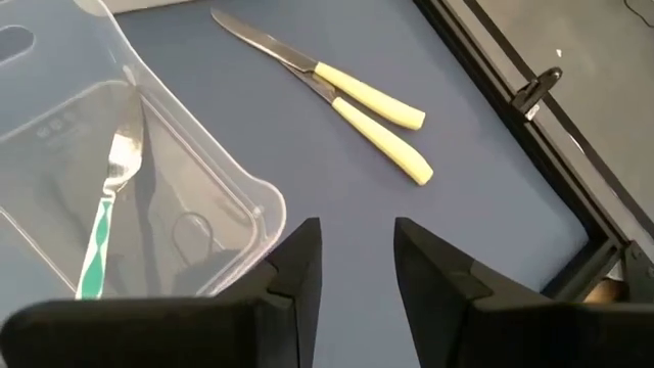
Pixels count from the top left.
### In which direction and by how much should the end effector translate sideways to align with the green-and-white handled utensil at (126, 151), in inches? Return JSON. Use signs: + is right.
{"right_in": -6.4}

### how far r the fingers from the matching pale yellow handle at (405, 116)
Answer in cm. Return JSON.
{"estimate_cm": 21.9}

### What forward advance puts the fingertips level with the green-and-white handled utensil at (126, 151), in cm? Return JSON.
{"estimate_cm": 14.6}

